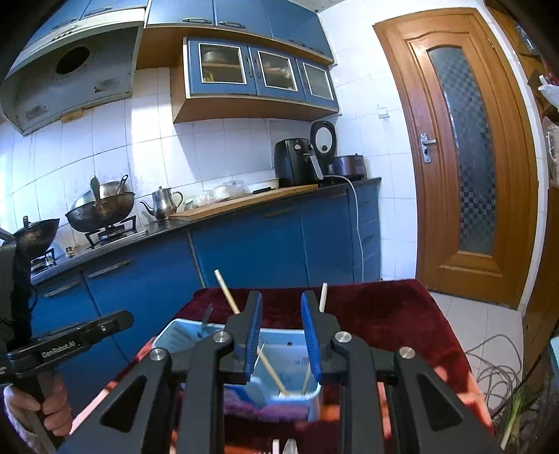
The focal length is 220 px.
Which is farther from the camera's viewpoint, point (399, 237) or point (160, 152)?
point (399, 237)

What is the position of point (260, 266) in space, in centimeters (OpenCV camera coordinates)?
(-7.7, 9.4, 81.4)

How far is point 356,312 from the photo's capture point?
375 millimetres

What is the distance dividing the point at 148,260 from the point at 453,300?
1.63 m

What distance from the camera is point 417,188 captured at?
1096mm

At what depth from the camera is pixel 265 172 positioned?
4.473 ft

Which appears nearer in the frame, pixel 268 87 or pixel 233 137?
pixel 268 87

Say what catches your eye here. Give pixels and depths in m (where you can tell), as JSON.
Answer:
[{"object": "pale chopstick", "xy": [323, 297]}, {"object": "wooden door", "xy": [465, 157]}, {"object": "bin", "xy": [168, 332], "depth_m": 0.230}, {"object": "tan chopstick", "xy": [227, 293], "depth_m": 0.233}]

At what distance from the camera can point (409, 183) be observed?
1153mm

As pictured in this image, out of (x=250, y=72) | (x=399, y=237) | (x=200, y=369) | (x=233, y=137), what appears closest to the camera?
(x=200, y=369)

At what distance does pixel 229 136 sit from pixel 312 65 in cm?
80.1

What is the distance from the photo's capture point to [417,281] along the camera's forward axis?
416mm

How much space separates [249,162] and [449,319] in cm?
155.9

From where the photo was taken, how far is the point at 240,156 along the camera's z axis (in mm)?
1237

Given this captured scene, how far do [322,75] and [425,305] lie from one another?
1.58 metres

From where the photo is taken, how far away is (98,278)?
45.3 centimetres

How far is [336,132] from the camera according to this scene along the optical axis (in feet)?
4.67

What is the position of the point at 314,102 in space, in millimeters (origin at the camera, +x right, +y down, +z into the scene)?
(218, -898, 1155)
